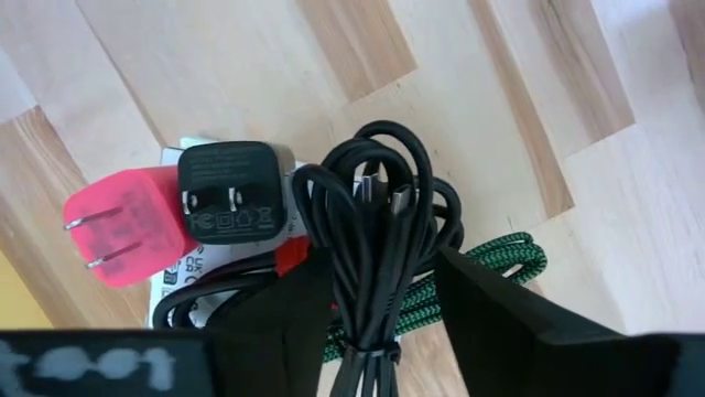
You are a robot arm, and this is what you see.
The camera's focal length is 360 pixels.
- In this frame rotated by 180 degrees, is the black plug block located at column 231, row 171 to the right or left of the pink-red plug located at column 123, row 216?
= left
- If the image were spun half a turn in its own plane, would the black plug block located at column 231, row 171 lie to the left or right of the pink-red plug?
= left
